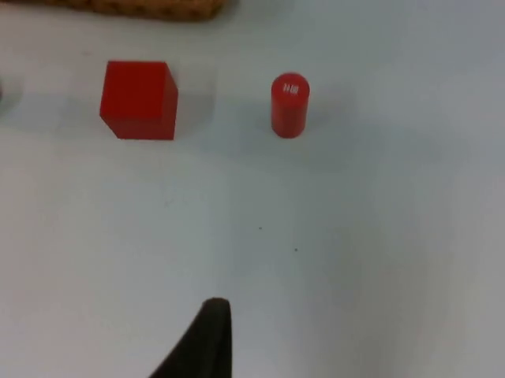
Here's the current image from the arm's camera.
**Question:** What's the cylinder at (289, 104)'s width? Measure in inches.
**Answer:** That'd be about 1.1 in.

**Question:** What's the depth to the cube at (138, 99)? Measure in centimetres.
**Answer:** It's roughly 37.8 cm from the lens.

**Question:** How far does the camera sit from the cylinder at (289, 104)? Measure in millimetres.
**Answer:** Estimated at 356 mm.

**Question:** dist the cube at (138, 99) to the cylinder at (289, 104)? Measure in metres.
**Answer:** Roughly 0.119 m.

